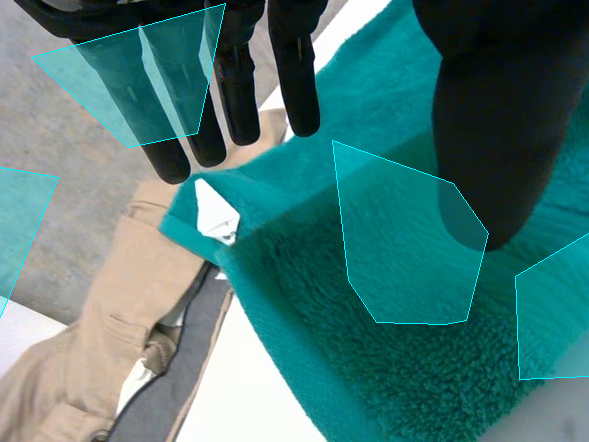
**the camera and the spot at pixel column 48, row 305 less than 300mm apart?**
No

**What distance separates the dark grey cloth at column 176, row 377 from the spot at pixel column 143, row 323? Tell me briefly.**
Roughly 51mm.

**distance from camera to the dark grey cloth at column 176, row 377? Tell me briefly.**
Estimated at 256mm.

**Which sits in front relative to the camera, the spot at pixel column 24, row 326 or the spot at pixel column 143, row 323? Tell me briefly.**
I'd say the spot at pixel column 143, row 323.

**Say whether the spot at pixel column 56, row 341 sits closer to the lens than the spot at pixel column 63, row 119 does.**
Yes

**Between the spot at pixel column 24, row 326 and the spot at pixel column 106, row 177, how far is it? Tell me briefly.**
250mm or so.

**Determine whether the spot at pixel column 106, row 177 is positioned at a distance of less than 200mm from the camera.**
No

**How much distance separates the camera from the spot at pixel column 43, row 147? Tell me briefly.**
Approximately 525mm.

